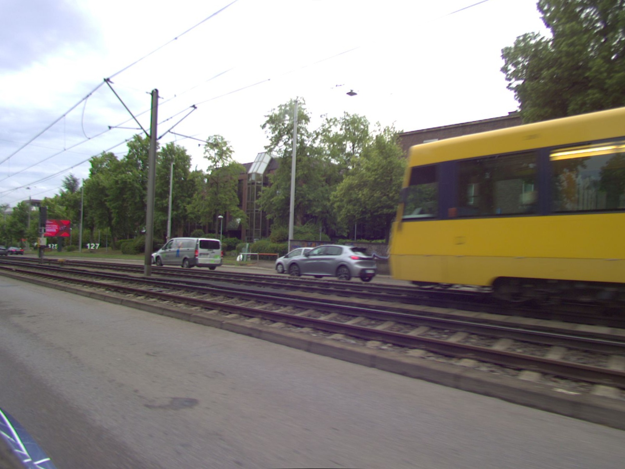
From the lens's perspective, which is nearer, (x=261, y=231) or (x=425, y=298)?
(x=425, y=298)

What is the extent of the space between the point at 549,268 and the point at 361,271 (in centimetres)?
775

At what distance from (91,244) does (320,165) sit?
4747cm

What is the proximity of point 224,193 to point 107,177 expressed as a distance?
20975mm

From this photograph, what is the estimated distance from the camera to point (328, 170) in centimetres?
4150

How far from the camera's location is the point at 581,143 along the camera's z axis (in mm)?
6484

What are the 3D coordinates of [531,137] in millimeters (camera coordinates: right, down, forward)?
(3970, -1709, 7001)

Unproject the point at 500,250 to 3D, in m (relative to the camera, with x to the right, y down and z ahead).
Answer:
(3.49, 0.29, 7.21)

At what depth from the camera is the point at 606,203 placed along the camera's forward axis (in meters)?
6.22

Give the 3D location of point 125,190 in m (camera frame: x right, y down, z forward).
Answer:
(-24.86, -5.74, 52.32)

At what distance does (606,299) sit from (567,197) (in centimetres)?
174

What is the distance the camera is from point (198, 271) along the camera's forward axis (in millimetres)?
21418

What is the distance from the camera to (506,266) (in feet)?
23.5

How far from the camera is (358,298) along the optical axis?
10.1 meters

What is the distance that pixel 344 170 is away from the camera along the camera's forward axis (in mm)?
40845

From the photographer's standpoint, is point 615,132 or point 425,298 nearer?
point 615,132

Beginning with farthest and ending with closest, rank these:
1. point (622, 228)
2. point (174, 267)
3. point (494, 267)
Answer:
point (174, 267), point (494, 267), point (622, 228)

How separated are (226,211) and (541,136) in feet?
126

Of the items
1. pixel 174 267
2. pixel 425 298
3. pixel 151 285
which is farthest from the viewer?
pixel 174 267

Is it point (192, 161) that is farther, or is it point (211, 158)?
point (192, 161)

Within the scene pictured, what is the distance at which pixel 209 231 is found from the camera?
5450 cm

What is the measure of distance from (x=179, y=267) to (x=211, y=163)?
20.8 metres

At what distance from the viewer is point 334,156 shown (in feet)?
117
